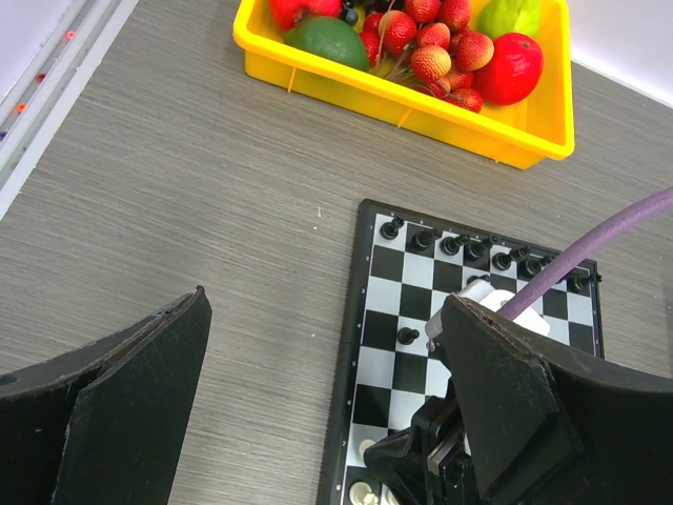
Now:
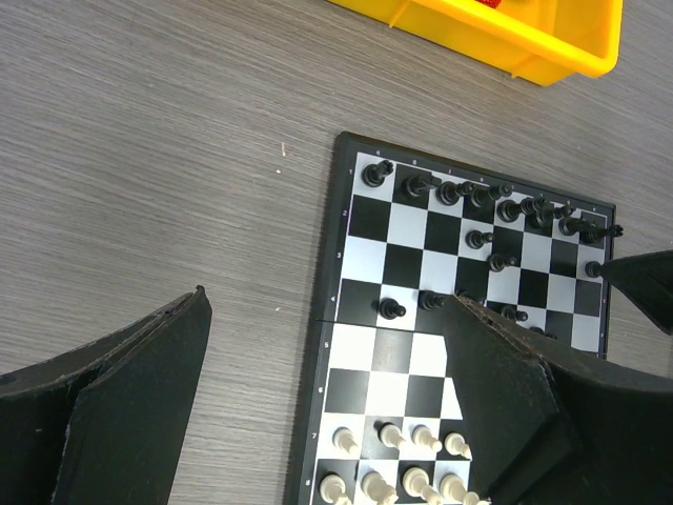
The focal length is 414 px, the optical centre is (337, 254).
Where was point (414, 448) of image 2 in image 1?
hidden
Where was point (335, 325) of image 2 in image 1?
[361, 348]
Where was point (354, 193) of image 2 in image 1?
[375, 243]
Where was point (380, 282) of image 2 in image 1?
[397, 314]
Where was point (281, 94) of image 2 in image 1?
[318, 172]
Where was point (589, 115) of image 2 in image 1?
[564, 191]
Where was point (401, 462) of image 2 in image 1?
hidden
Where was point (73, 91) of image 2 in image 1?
[170, 168]
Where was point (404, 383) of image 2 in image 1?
[421, 400]
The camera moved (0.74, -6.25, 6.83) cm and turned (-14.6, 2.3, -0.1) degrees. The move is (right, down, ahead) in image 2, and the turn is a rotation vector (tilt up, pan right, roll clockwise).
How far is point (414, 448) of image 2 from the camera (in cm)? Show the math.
Same point in image 1: hidden, so can't triangulate
Depth ≈ 30.6 cm
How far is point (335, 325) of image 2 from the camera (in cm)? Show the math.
Same point in image 1: (361, 348)
Lens distortion: small
Corrected for the turn = (361, 348) rotated by (14.6, -2.3, 0.1) degrees = (344, 241)
Parallax in y = 241 − 325 = -84 px
Pixels from centre = 241 − 254 = -13 px
Depth = (focal length × move down − pixels from centre × move ahead) / parallax = (414 × (-6.25) − (-13) × 6.83) / (-84) = (-2587.5 − (-88.79)) / (-84) = -2498.71 / (-84) = 29.7 cm
